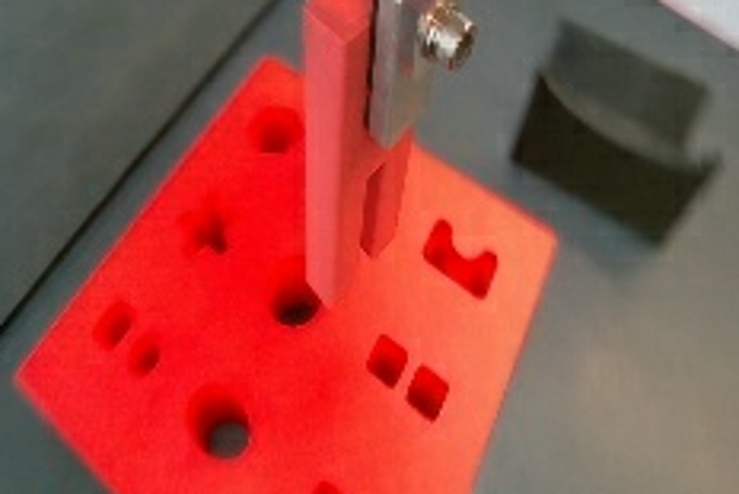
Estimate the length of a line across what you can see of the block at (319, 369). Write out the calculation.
Physical size ≈ 22.9 cm
Edges: (130, 227), (474, 485)
Apparent size = √((474 − 130)² + (485 − 227)²) = 430 px
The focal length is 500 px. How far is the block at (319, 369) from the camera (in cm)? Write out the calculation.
Distance from the camera = focal length × physical size / apparent size = 500 × 22.9 / 430 = 26.6 cm
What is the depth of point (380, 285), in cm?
29.6
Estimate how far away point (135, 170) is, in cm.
39.7
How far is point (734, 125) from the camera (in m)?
0.41
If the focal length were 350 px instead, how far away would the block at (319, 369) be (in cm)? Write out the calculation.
Distance from the camera = focal length × physical size / apparent size = 350 × 22.9 / 430 = 18.6 cm
